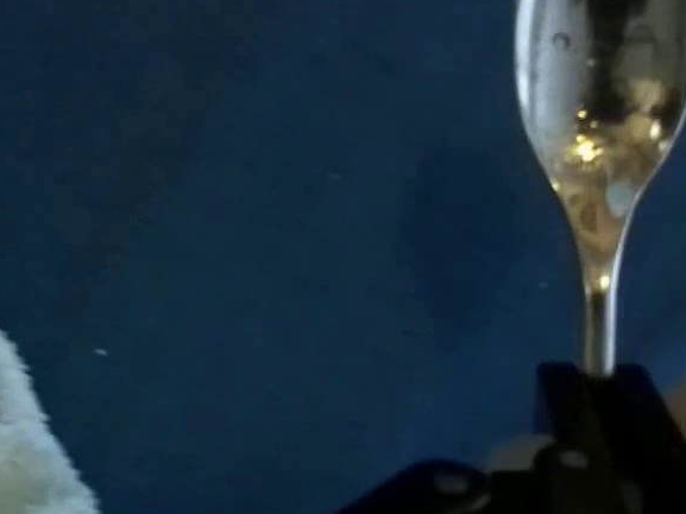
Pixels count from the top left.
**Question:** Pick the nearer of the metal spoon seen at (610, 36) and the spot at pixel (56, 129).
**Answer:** the metal spoon seen at (610, 36)

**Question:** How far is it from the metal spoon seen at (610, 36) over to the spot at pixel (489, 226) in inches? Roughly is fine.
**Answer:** approx. 5 inches

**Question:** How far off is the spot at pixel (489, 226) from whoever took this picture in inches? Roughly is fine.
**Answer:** approx. 11 inches

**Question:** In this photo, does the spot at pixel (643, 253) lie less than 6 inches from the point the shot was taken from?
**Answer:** no

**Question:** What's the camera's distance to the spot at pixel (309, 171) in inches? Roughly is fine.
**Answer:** approx. 10 inches

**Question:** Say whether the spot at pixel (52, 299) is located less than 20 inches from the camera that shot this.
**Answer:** yes

